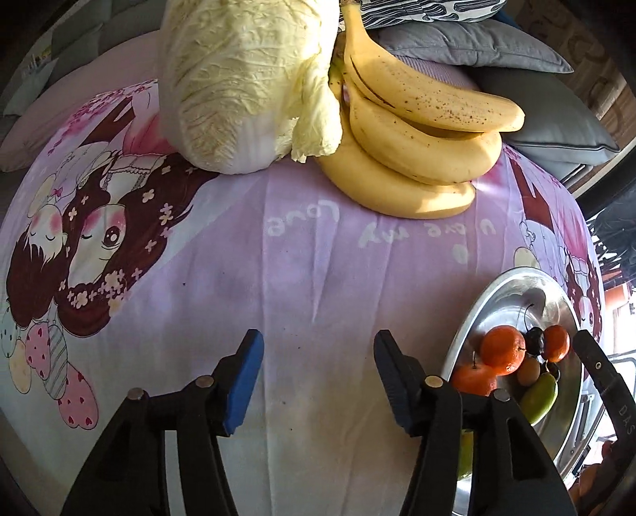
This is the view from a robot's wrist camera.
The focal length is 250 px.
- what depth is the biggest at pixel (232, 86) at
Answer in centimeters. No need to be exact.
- Roughly 8 centimeters from the viewpoint.
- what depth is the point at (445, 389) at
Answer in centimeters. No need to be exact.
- Roughly 7 centimeters from the viewpoint.
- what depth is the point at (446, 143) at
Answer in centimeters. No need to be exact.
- Roughly 14 centimeters from the viewpoint.
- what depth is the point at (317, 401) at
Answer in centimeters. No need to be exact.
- Roughly 14 centimeters from the viewpoint.
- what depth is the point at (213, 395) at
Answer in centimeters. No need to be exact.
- Roughly 7 centimeters from the viewpoint.
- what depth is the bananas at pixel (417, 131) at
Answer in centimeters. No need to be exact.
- Roughly 14 centimeters from the viewpoint.
